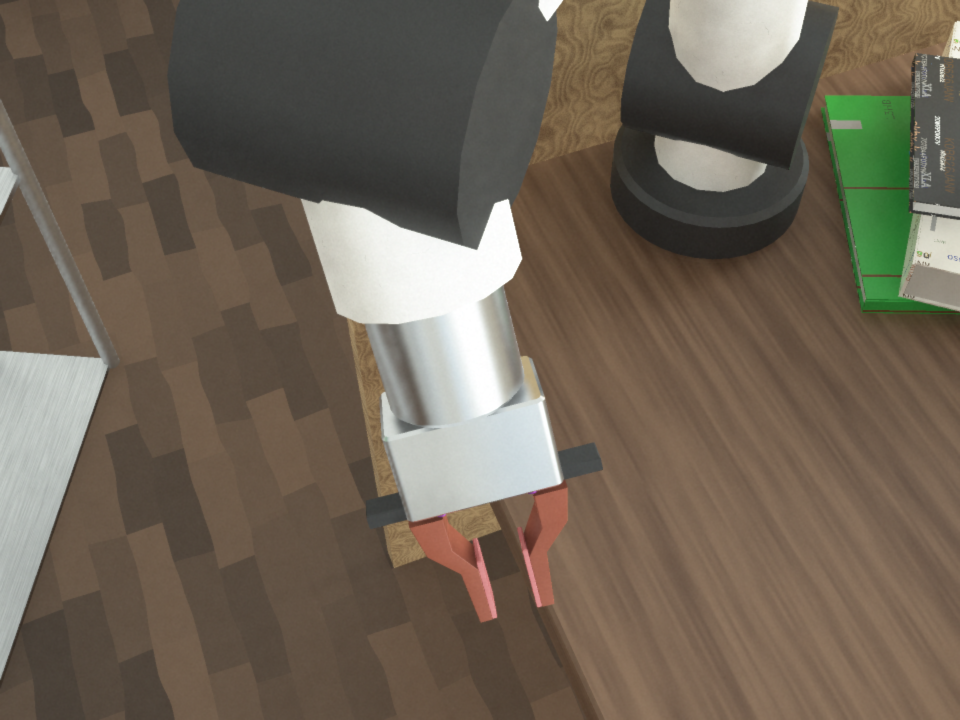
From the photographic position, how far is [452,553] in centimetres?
44.3

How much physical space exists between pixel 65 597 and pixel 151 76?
2.614ft

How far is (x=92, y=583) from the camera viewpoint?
122.3cm

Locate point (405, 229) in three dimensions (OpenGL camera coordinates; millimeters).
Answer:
(-23, 40, -361)

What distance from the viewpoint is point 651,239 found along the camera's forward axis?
2.239ft

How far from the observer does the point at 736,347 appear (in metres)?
0.645

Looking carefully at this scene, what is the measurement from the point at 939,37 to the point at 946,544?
1.530 feet

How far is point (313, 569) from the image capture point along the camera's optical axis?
1.228m

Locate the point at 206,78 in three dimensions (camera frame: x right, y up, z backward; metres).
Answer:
(-0.080, 0.082, -0.343)

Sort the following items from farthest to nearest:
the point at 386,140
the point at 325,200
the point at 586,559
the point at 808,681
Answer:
the point at 586,559
the point at 808,681
the point at 325,200
the point at 386,140

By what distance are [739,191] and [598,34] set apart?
0.157 meters

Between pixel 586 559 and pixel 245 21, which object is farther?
pixel 586 559

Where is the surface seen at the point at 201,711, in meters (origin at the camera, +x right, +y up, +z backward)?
(-0.271, -0.341, -1.143)

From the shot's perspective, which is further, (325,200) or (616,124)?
(616,124)

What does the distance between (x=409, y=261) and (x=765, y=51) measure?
285 millimetres

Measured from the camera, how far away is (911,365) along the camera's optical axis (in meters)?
0.637

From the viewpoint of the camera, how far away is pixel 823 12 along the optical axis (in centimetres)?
59.7

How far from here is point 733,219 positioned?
654mm

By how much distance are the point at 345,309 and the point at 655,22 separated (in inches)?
11.73

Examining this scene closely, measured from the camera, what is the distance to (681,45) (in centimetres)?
58.8

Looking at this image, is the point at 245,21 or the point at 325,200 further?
the point at 325,200

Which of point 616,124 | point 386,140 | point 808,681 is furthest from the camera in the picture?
point 616,124

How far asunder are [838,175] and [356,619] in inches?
27.53
